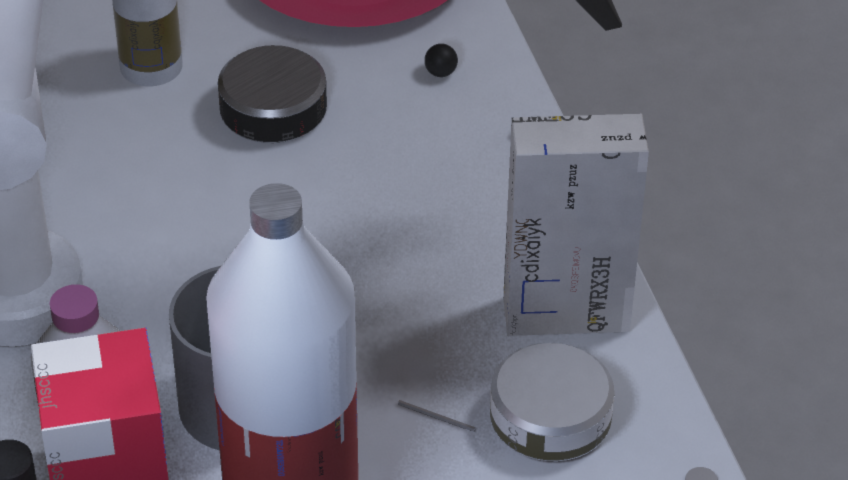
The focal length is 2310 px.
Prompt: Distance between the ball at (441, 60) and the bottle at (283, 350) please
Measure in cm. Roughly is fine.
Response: 55cm.

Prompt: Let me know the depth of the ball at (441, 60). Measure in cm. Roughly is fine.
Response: 185cm.

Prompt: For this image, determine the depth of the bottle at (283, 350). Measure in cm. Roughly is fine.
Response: 134cm.

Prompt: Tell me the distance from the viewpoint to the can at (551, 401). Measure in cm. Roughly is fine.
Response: 158cm.

